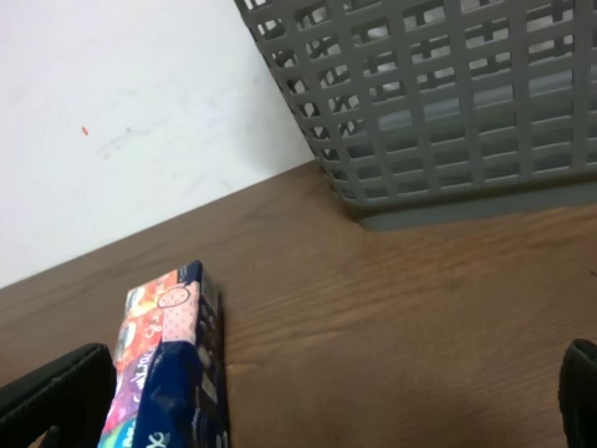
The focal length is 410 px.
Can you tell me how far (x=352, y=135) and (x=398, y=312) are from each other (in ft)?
0.49

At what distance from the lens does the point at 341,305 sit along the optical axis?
13.60 inches

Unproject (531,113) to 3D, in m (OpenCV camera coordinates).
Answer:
(0.171, -0.081, 0.291)

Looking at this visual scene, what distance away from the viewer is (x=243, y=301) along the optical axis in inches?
15.70

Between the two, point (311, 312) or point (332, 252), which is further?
point (332, 252)

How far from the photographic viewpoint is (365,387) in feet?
0.90

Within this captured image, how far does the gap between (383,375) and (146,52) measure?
47.6 cm

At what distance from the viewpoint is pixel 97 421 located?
92 mm

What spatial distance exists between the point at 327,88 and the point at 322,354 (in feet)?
0.67

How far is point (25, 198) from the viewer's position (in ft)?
1.91

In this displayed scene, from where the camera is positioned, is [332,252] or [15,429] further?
[332,252]

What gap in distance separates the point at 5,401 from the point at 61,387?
1.1cm

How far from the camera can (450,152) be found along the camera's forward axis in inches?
12.90

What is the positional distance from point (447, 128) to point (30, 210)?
1.916 feet

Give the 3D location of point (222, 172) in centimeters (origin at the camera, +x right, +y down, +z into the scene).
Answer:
(-11.5, -7.7, 60.9)

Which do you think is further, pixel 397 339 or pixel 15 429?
pixel 397 339

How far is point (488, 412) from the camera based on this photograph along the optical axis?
0.23 meters

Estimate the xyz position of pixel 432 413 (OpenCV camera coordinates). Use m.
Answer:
(0.081, 0.115, 0.243)

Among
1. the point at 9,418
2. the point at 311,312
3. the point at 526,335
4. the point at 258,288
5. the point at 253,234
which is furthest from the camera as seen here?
the point at 253,234

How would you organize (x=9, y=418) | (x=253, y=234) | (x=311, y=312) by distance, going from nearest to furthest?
(x=9, y=418), (x=311, y=312), (x=253, y=234)

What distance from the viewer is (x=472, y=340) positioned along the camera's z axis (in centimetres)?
27.4

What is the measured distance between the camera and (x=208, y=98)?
55.5 centimetres

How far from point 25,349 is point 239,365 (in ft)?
1.00
